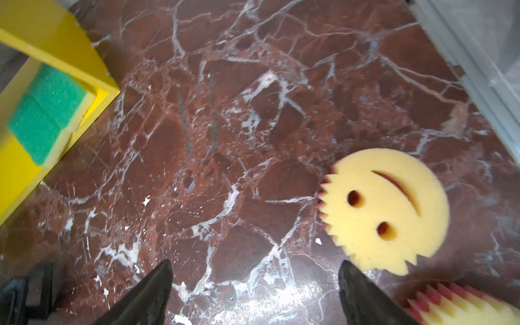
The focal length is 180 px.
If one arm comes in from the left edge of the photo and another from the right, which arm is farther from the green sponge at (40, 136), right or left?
right
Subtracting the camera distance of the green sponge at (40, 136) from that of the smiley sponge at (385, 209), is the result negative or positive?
negative
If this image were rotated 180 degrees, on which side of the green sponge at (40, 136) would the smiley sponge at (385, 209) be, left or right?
left
